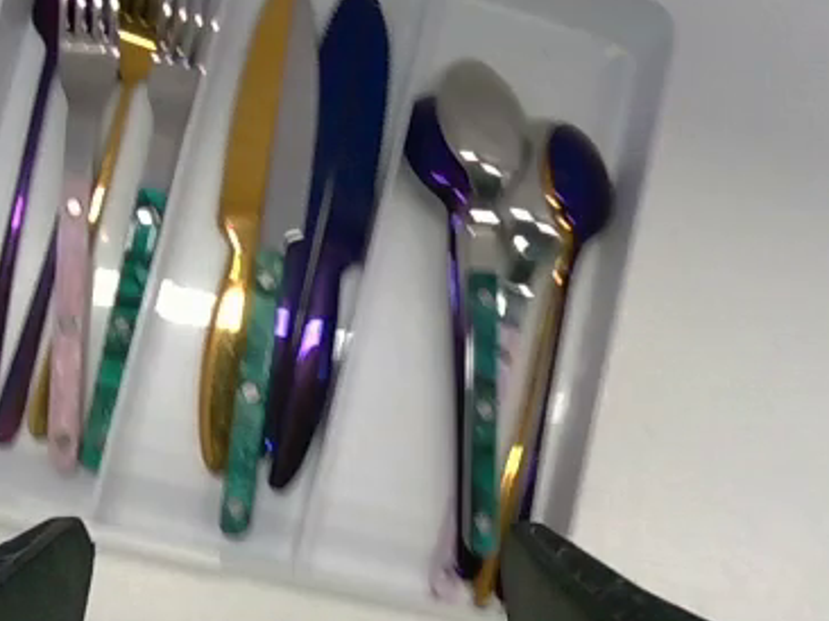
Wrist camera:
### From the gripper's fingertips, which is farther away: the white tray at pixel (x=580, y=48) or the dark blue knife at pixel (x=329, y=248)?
the white tray

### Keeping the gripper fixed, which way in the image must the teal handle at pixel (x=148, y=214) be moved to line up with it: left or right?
right

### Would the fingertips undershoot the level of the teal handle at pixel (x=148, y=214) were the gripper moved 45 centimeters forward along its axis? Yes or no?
no

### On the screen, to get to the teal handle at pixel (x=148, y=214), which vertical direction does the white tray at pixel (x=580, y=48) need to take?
down

